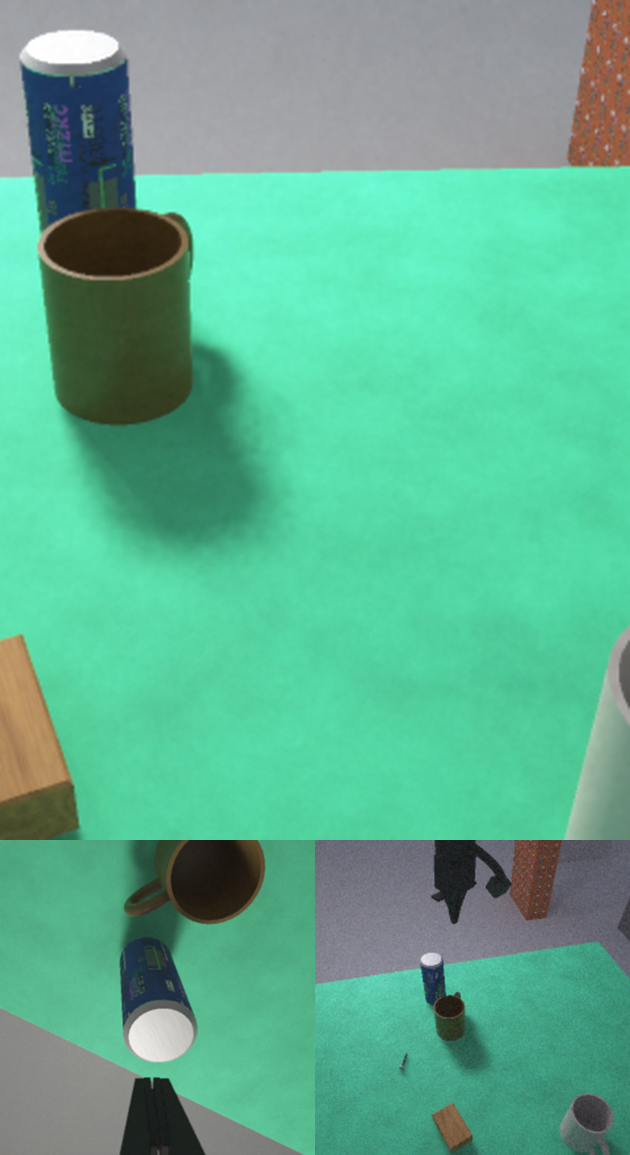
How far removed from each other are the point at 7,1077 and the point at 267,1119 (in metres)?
1.36

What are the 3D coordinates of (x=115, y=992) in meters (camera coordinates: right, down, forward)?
(-0.045, -0.005, 0.384)

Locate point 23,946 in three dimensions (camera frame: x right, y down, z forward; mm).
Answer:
(-133, -51, 347)

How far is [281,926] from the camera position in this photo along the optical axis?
36.9 centimetres

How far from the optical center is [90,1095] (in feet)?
5.49

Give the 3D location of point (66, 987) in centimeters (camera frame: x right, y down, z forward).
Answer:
(-9.7, -1.1, 37.4)

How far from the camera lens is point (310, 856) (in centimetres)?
34.0

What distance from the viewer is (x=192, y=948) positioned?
0.37 m

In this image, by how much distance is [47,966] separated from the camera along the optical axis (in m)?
0.36

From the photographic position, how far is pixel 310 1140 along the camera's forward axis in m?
0.53

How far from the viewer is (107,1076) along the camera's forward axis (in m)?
1.63

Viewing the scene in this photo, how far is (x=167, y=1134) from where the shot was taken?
10.0 cm

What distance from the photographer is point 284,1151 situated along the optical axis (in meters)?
2.00

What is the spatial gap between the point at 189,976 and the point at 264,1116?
24.3cm
